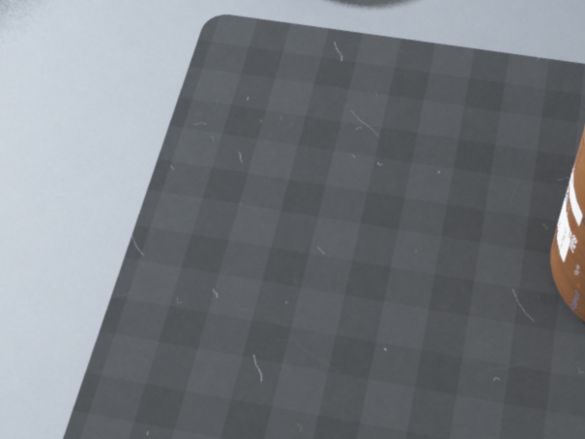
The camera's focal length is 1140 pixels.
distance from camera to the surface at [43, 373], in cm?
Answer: ~44.8 cm
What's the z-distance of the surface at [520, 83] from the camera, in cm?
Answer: ~50.9 cm
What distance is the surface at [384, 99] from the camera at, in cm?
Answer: ~50.8 cm
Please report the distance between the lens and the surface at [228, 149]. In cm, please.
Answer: ~49.9 cm
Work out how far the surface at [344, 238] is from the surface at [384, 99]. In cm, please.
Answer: ~7.4 cm
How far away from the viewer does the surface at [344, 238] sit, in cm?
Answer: ~47.2 cm
